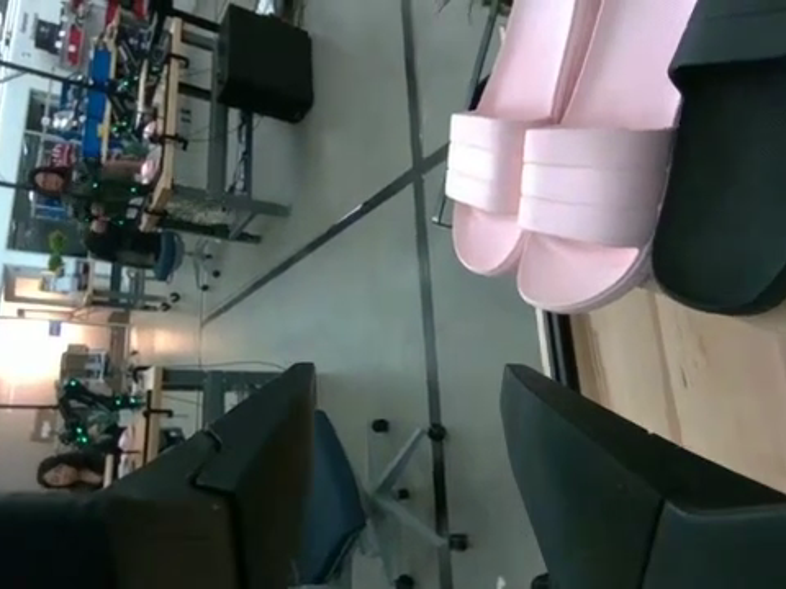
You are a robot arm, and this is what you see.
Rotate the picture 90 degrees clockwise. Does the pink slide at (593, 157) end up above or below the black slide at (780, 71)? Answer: above
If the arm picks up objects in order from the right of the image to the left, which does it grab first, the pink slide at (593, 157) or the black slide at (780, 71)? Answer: the black slide
